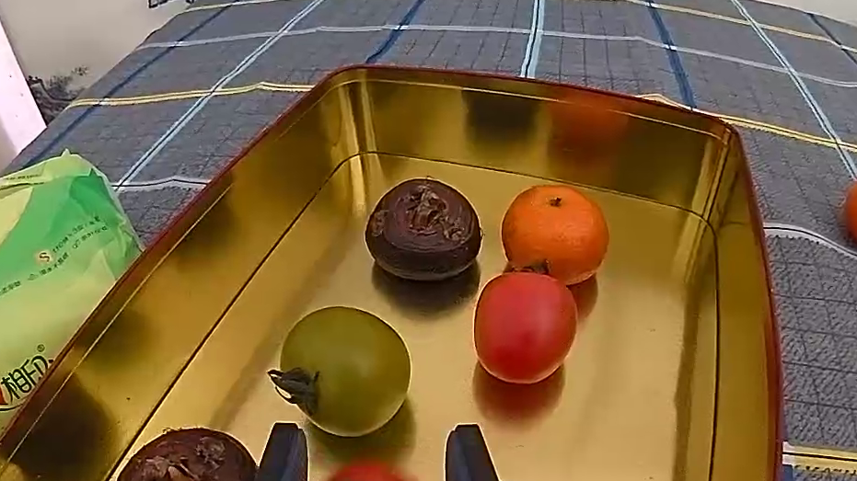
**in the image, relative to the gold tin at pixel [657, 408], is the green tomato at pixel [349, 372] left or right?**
Left

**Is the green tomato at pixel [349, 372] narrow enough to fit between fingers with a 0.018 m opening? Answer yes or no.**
No

